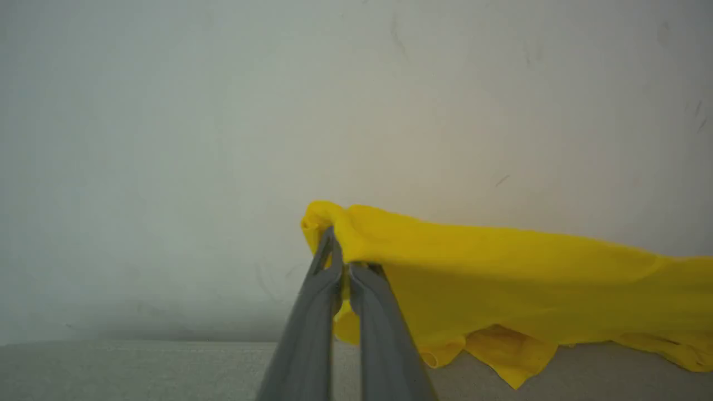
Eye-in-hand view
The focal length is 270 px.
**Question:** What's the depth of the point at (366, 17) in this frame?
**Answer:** 0.240m.

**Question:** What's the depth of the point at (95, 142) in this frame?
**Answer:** 0.240m.

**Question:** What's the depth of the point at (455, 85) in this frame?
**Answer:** 0.261m.

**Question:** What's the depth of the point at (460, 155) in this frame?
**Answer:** 0.244m.

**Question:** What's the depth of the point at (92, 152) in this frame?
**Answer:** 0.246m.

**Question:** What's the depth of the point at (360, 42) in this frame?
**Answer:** 0.247m.

